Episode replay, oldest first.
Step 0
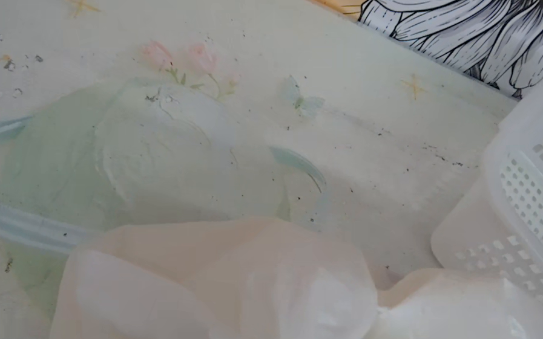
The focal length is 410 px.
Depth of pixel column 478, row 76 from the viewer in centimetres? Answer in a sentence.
It's 53.7 centimeters away.
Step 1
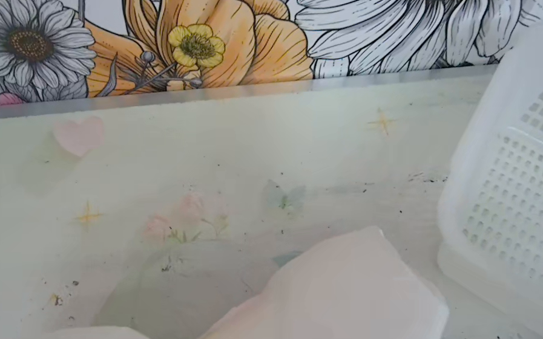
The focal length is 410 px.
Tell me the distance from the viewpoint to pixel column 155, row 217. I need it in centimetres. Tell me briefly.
About 39.8 centimeters.
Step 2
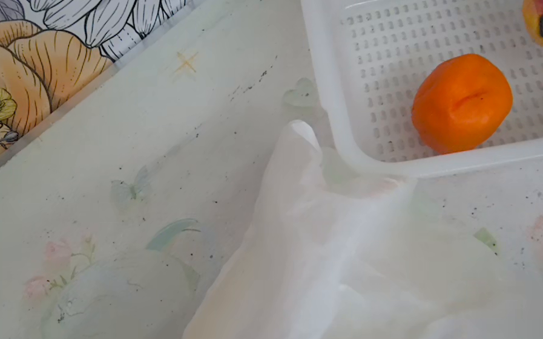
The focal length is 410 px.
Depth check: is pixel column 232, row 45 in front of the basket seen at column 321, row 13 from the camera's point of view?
no
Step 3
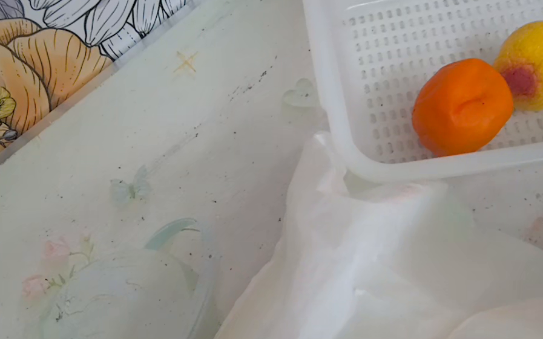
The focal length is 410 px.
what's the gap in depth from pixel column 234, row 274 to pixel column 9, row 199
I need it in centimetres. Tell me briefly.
Close to 6.1 centimeters.
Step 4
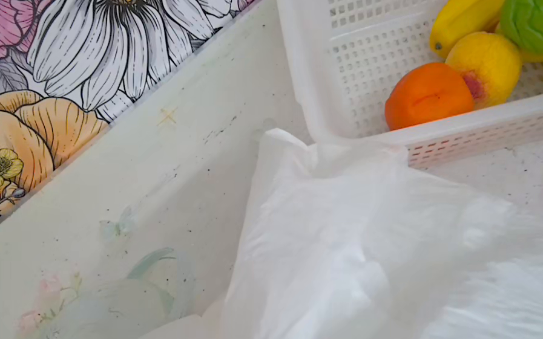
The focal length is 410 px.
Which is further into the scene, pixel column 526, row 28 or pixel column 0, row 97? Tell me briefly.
Pixel column 0, row 97, by depth.
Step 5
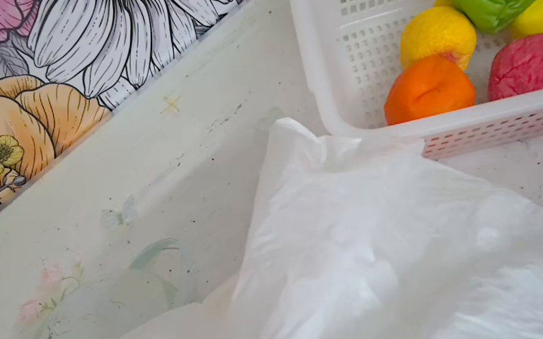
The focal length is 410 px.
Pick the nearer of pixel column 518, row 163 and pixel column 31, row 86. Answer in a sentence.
The closer one is pixel column 518, row 163.
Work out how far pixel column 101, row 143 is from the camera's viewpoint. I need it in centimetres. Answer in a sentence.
It's about 50.9 centimeters away.
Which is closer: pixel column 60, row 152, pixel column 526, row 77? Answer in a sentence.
Pixel column 526, row 77 sits closer.
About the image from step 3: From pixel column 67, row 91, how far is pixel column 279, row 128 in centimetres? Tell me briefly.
Somewhere around 26.4 centimeters.
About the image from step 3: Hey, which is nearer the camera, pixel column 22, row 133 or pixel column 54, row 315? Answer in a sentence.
I'd say pixel column 54, row 315.
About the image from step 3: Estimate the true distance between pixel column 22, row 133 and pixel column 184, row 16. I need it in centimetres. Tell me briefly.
About 23.3 centimeters, straight-line.
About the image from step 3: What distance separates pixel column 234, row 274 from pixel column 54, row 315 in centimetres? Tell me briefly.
About 17.8 centimeters.
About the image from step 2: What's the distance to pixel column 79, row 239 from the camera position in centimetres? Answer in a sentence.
The depth is 40.4 centimeters.
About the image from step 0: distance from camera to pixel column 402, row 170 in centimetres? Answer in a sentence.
It's about 39.0 centimeters away.
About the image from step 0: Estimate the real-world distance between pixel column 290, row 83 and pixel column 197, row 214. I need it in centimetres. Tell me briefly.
15.6 centimeters or so.
